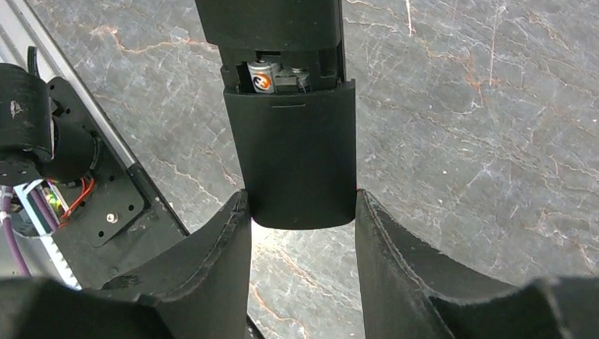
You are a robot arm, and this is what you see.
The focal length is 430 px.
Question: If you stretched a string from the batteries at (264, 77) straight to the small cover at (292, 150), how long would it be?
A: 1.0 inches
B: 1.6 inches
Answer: A

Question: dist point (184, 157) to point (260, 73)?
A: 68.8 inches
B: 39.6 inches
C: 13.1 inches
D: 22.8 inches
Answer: C

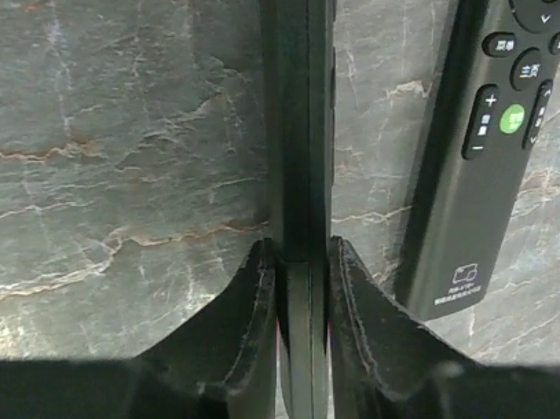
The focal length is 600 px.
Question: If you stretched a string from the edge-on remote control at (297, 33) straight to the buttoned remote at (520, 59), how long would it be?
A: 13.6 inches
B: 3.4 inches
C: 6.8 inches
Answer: B

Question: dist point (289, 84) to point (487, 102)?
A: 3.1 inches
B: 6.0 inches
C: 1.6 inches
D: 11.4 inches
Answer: A

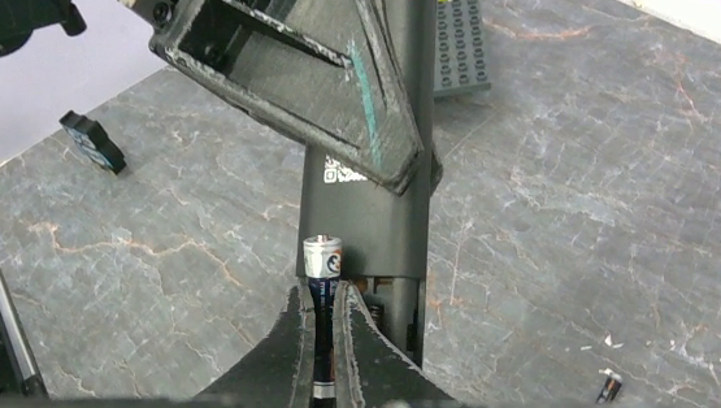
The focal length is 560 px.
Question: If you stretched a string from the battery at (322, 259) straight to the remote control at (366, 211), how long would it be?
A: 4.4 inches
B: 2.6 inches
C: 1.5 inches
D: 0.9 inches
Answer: D

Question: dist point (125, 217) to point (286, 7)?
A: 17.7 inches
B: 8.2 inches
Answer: A

